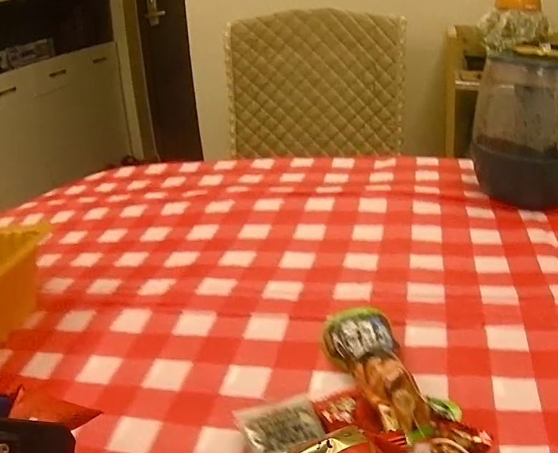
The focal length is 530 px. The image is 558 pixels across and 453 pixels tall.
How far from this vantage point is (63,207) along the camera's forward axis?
688 millimetres

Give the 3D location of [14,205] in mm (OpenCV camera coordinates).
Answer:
(-1321, -161, 2473)

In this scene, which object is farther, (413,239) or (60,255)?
(60,255)

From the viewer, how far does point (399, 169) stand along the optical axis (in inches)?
26.42

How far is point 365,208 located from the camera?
0.56 m

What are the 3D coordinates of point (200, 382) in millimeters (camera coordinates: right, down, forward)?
(-52, 98, 334)

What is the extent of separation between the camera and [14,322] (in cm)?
42.1

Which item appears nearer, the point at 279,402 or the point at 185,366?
the point at 279,402

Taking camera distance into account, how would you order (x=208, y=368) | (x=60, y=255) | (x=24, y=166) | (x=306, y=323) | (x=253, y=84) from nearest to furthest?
(x=208, y=368) → (x=306, y=323) → (x=60, y=255) → (x=253, y=84) → (x=24, y=166)

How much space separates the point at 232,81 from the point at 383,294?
1021 millimetres

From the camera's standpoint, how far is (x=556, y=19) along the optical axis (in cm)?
121.9

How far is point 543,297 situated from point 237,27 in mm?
1098

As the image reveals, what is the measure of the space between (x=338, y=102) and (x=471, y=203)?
30.51 inches

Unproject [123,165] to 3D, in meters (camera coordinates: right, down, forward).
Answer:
(-0.982, -0.409, 3.309)

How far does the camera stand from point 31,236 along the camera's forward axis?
17.63 inches

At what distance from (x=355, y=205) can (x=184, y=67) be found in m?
3.01

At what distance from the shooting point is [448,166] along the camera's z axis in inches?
26.40

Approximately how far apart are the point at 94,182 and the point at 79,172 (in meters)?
2.37

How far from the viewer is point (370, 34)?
1209 millimetres

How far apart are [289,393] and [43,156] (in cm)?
272.4

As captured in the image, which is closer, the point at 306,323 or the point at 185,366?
the point at 185,366

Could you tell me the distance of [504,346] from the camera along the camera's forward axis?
1.071ft

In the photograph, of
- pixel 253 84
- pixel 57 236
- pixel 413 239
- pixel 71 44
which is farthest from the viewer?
pixel 71 44
